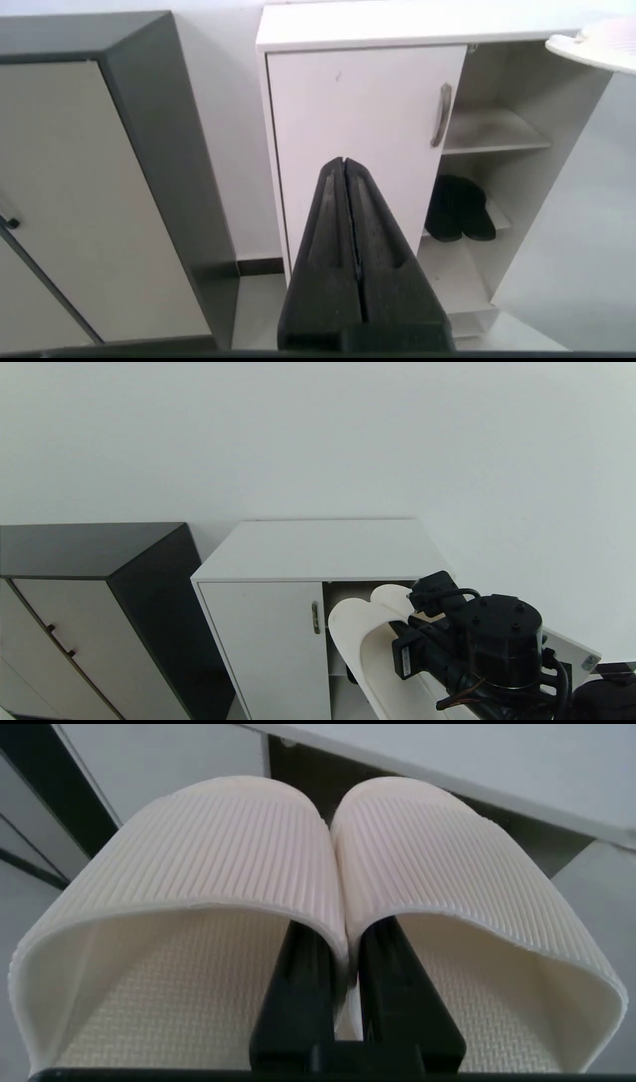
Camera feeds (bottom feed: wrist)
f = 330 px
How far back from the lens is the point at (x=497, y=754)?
Its depth is about 0.317 meters.
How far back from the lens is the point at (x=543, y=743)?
Its depth is about 0.330 meters.
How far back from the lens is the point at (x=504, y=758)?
Its depth is about 0.315 meters.
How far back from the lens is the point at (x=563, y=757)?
Its depth is about 0.323 meters.
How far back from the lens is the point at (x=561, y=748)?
Its depth is about 0.328 meters.
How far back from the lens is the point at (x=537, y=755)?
Its depth is about 0.323 meters.
